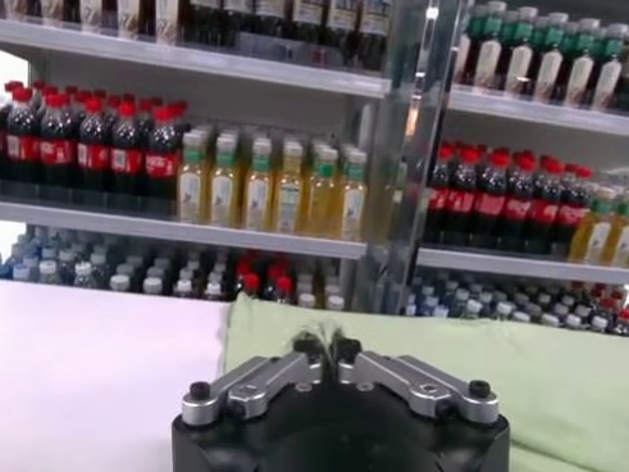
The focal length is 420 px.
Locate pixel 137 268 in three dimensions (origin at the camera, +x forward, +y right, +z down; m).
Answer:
(1.050, -0.447, 0.082)

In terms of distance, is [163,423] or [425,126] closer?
[163,423]

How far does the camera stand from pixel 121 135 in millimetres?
869

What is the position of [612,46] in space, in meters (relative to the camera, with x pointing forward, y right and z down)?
(0.980, 0.676, -0.427)

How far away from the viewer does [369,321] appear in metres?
0.421

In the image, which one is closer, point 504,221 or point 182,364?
point 182,364

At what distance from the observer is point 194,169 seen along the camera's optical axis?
0.907m

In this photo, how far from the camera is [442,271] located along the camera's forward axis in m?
1.249

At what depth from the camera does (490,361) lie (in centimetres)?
38.4

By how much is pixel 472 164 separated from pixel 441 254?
220 mm

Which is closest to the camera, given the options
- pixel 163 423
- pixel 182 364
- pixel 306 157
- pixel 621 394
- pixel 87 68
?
pixel 163 423

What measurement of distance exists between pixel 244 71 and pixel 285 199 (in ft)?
0.909

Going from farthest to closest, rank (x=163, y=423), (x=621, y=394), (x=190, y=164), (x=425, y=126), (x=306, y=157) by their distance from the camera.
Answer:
(x=306, y=157), (x=190, y=164), (x=425, y=126), (x=621, y=394), (x=163, y=423)

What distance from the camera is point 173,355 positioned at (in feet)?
1.040

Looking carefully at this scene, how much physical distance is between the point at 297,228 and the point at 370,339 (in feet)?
1.972

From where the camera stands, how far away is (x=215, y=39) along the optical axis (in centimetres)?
88.3

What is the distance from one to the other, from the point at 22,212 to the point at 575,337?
3.253 ft

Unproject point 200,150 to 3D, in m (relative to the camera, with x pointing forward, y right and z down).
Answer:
(0.905, -0.246, -0.183)

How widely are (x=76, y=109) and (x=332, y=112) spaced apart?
68.0 centimetres

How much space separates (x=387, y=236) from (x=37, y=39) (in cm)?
79.7

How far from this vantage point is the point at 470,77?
0.975 m

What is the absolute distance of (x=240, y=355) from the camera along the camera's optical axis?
1.079ft
